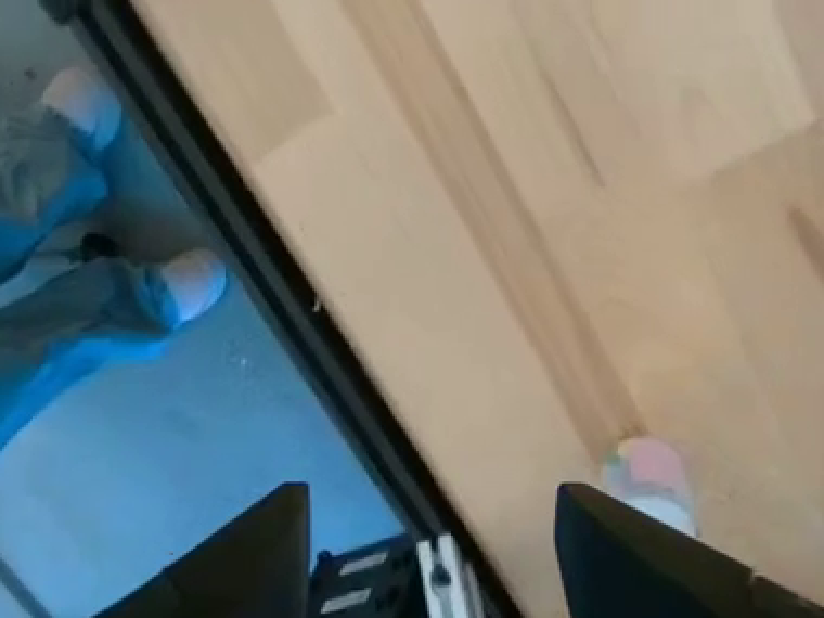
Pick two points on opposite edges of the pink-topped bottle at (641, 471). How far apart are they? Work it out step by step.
Real size ≈ 3.4 cm
Opposite edges: (610, 456), (692, 496)
Apparent size = √((692 − 610)² + (496 − 456)²) = 91 px
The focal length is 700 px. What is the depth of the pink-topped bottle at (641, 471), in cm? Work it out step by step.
Distance from the camera = focal length × real size ÷ apparent size = 700 × 3.4 ÷ 91 = 26.2 cm
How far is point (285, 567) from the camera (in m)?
0.080
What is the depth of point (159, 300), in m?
1.164
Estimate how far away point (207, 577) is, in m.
0.070
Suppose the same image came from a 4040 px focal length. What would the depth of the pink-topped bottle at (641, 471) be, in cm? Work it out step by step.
Distance from the camera = focal length × real size ÷ apparent size = 4040 × 3.4 ÷ 91 = 150.9 cm
